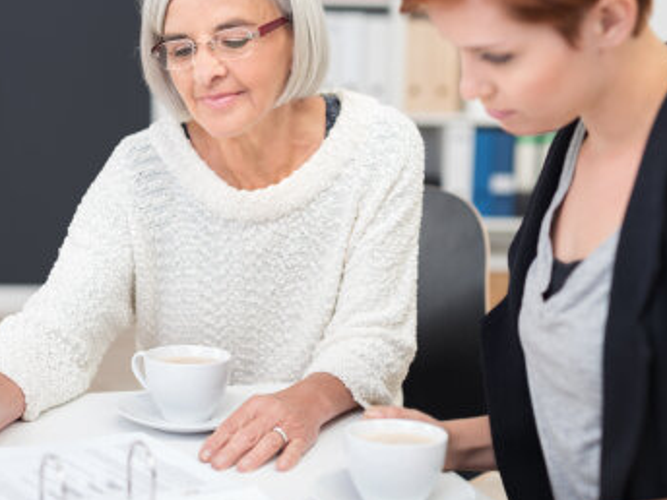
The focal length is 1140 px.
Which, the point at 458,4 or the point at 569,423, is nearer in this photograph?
the point at 458,4

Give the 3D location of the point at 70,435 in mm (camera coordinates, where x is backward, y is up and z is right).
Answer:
(-1158, -187, -266)

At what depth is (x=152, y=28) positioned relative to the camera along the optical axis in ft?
4.92

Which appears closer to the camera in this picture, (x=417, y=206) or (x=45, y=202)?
(x=417, y=206)

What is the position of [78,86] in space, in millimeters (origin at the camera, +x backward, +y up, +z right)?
(-4574, 660, -1027)

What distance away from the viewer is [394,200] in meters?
1.59

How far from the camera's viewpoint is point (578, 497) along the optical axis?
3.56 ft

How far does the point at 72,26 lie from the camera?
453cm

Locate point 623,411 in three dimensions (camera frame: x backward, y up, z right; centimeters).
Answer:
(-94, -13, 24)

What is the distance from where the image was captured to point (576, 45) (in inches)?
35.8

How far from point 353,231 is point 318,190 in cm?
8

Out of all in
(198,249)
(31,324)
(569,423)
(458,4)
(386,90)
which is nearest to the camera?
(458,4)

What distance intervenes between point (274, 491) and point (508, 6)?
1.51ft

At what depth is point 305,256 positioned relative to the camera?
1.61 m

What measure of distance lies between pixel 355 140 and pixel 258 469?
68cm

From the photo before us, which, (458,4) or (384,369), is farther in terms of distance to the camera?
(384,369)

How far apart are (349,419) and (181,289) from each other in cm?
44

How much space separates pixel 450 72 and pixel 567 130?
298cm

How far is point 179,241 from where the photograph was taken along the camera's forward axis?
63.0 inches

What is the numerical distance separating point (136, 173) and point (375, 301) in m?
0.38

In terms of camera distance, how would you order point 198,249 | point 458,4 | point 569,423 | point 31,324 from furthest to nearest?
point 198,249 → point 31,324 → point 569,423 → point 458,4

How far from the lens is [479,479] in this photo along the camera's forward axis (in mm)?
1909

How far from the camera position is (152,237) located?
1589 mm
